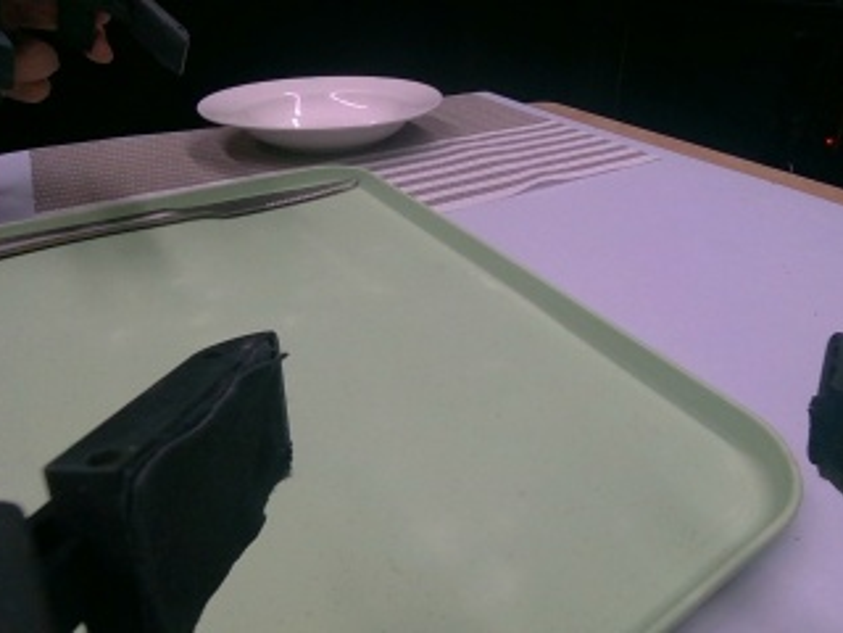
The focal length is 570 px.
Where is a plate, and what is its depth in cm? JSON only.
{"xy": [306, 112], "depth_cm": 56.5}
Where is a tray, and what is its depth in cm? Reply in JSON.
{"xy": [533, 489], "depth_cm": 18.7}
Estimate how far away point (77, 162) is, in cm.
47.4
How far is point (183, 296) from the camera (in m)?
0.285
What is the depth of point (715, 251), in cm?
34.7
